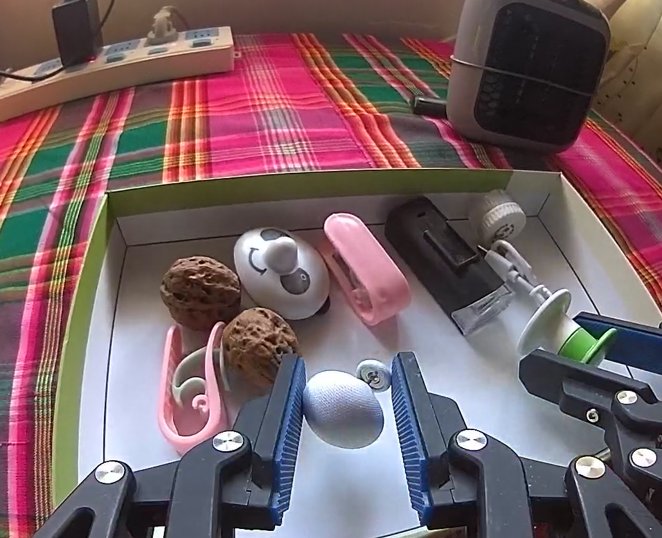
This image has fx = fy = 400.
The depth of the spot at x=278, y=255 is 15.1 cm.
Between the spot at x=519, y=112 and the spot at x=90, y=493, the one more in the foreground is the spot at x=90, y=493.
From the lens, the spot at x=399, y=343 is about 15.9 cm away.
The camera is separated from the spot at x=396, y=138 by 26.4 cm.
Comparing the spot at x=451, y=31 with the spot at x=261, y=433, the nearer to the camera is the spot at x=261, y=433.
The distance separating the spot at x=519, y=112 and the spot at x=90, y=493 is roughly 30.3 cm.
Going straight from the spot at x=451, y=31 to the spot at x=261, y=433 covers 57.3 cm.
Going straight from the spot at x=396, y=138 to the spot at x=278, y=255 covers 15.7 cm.
